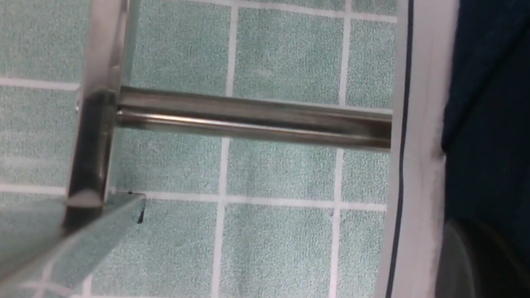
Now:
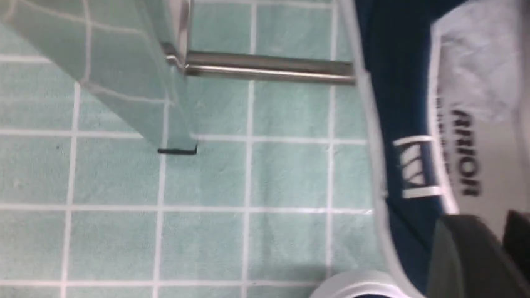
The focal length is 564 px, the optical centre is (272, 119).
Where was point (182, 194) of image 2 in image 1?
[120, 279]
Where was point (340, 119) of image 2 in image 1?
[351, 175]
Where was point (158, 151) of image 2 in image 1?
hidden
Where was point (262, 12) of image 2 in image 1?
[246, 18]
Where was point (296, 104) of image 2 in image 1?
[289, 151]
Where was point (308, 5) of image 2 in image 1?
[312, 11]
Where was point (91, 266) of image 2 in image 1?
out of view
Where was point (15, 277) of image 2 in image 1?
out of view
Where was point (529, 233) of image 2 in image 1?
on the gripper
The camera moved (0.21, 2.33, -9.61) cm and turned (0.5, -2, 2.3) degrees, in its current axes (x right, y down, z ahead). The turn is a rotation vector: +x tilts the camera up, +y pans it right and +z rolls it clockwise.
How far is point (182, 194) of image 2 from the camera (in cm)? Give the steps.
Same point in image 1: (120, 279)
Lens distortion: small
With the camera's turn undone = (120, 279) rotated by (-0.5, 2, -2.3) degrees = (147, 288)
Parallax in y = 288 − 194 = 94 px
Pixels from centre = 288 − 119 = 169 px
Depth = (focal length × move down − pixels from centre × move ahead) ÷ parallax = (564 × 2.33 − 169 × (-9.61)) ÷ 94 = (1314.12 − (-1624.09)) ÷ 94 = 2938.21 ÷ 94 = 31.3 cm
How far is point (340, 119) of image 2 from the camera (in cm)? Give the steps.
Same point in image 1: (351, 175)
Lens distortion: small
With the camera's turn undone = (351, 175) rotated by (-0.5, 2, -2.3) degrees = (374, 177)
Parallax in y = 177 − 119 = 58 px
Pixels from centre = 177 − 119 = 58 px
Depth = (focal length × move down − pixels from centre × move ahead) ÷ parallax = (564 × 2.33 − 58 × (-9.61)) ÷ 58 = (1314.12 − (-557.38)) ÷ 58 = 1871.5 ÷ 58 = 32.3 cm
